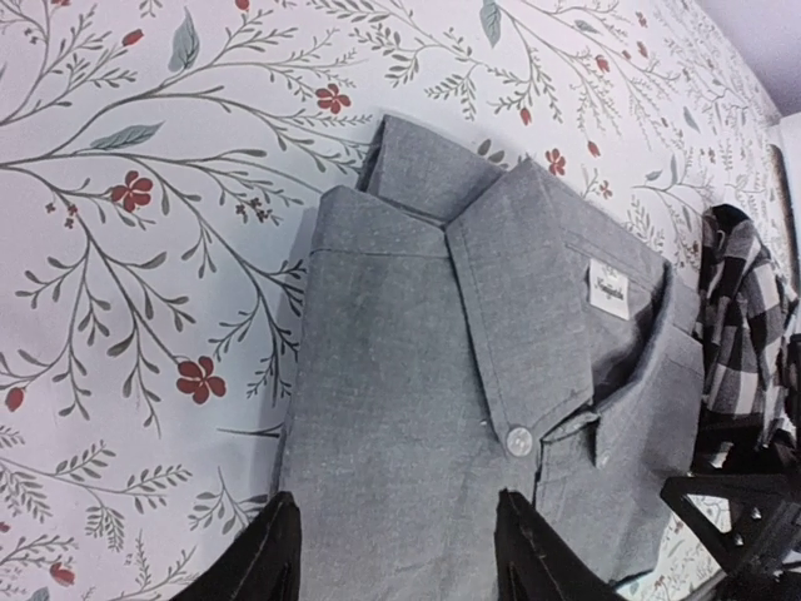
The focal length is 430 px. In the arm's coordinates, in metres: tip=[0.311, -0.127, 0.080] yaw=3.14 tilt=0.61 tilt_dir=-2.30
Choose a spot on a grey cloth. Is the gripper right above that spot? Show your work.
Grey cloth: at (454, 334)
Spot straight below the gripper: (339, 449)
Gap right in the picture: about 0.047 m
Gap up in the picture: about 0.037 m
Picture right, in the arm's axes = (cos(yaw), sin(yaw)) = (cos(3.14), sin(3.14)) = (-1.000, 0.002)
Picture up, in the arm's axes = (-sin(yaw), cos(yaw)) = (-0.002, -1.000)
Move = gap right * picture right + gap up * picture up = 0.047 * (-1.000, 0.002) + 0.037 * (-0.002, -1.000) = (-0.047, -0.037) m
Target = tip + move = (0.311, -0.127) + (-0.047, -0.037) = (0.264, -0.164) m
Distance to move = sqrt((-0.047)^2 + (-0.037)^2) = 0.060 m
Lined up (within 0.02 m)? 0.060 >= 0.02, so no
